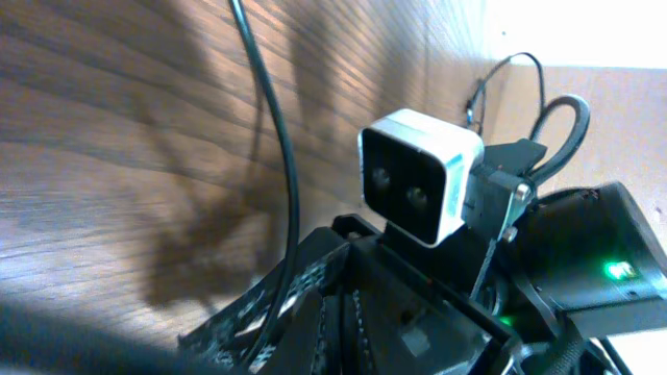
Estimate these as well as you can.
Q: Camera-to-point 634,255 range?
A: Roughly 0.148 m from the viewpoint.
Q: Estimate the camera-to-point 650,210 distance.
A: Roughly 0.729 m.
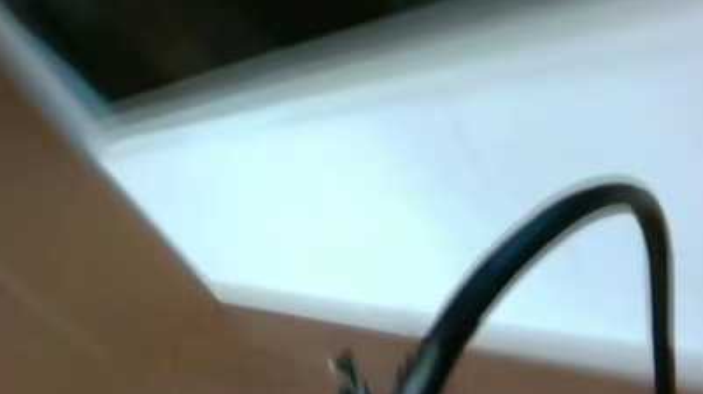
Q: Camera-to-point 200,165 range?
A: Roughly 0.787 m from the viewpoint.
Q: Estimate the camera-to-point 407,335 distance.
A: Roughly 0.757 m.
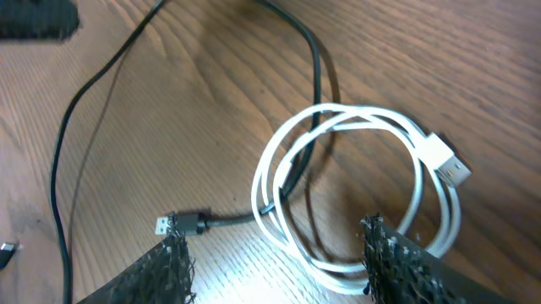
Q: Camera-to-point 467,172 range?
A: Roughly 0.138 m from the viewpoint.
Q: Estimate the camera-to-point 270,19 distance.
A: Roughly 0.218 m.
